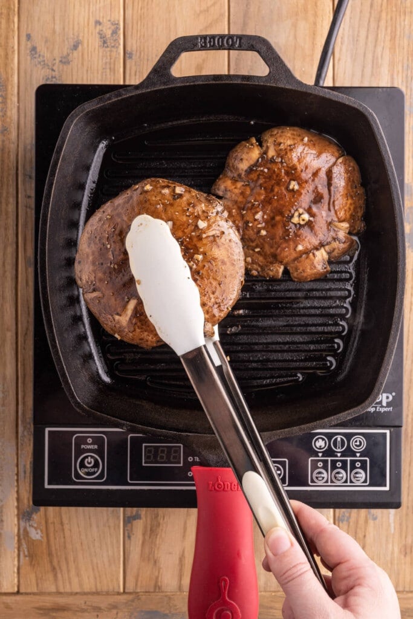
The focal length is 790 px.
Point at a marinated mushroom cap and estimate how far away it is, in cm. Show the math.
Pixel: (292, 202)
Endpoints: (264, 133), (321, 275)
Size in pixels = sqrt((321 - 264)**2 + (275 - 133)**2) = 153 px
Physical size ~ 11.4 cm
Distance = focal length * physical size / size in pixels = 790 * 11.4 / 153 = 58.9 cm
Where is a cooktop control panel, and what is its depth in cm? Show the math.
Pixel: (176, 463)
Endpoints: (45, 466), (389, 463)
Size in pixels = sqrt((389 - 45)**2 + (466 - 463)**2) = 344 px
Physical size ~ 26.3 cm
Distance = focal length * physical size / size in pixels = 790 * 26.3 / 344 = 60.4 cm
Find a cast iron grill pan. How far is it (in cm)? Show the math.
Pixel: (268, 320)
Endpoints: (129, 87), (320, 422)
Size in pixels = sqrt((320 - 129)**2 + (422 - 87)**2) = 386 px
Physical size ~ 29.2 cm
Distance = focal length * physical size / size in pixels = 790 * 29.2 / 386 = 59.8 cm
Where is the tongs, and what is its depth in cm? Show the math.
Pixel: (209, 372)
Endpoints: (135, 221), (324, 586)
Size in pixels = sqrt((324 - 135)**2 + (586 - 221)**2) = 411 px
Physical size ~ 27.2 cm
Distance = focal length * physical size / size in pixels = 790 * 27.2 / 411 = 52.3 cm
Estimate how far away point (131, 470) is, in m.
0.60
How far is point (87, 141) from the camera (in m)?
0.59
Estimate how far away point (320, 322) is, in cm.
60.4
